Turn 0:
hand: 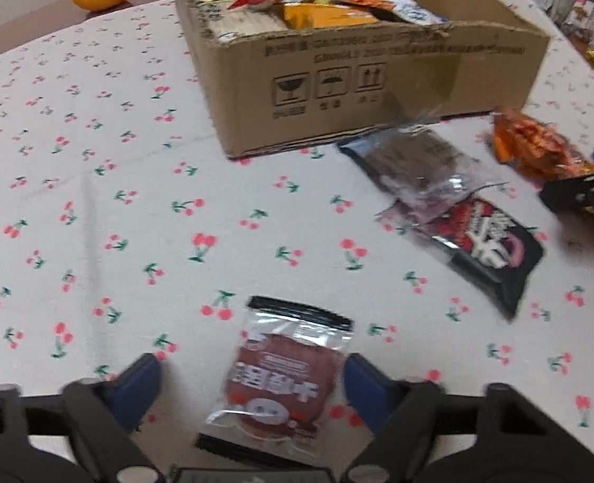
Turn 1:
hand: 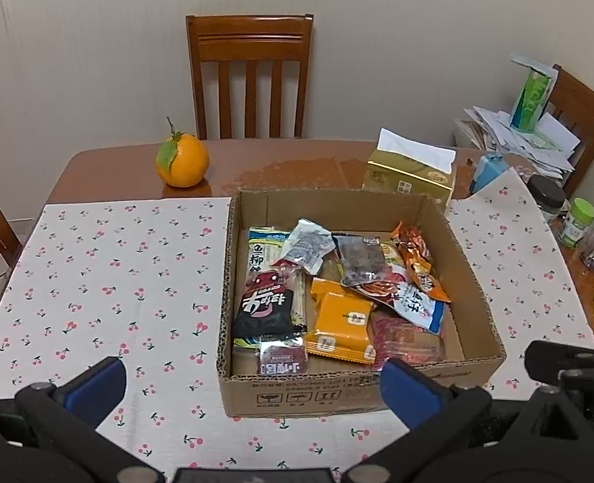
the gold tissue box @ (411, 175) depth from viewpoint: 54.7 cm.
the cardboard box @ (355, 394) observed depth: 31.0 cm.
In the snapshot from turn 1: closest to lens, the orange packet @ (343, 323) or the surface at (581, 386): The surface at (581, 386).
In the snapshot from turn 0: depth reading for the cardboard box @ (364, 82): 21.0 cm.
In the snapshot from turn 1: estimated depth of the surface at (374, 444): 31.9 cm.
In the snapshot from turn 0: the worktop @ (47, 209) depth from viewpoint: 20.4 cm.
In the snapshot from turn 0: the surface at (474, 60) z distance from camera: 22.0 cm.
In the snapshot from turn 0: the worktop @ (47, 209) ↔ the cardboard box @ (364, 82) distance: 20.2 cm.
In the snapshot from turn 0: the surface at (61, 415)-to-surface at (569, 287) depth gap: 11.4 cm.
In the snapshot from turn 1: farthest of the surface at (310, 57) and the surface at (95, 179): The surface at (310, 57).
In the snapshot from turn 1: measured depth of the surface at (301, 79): 118.2 cm.
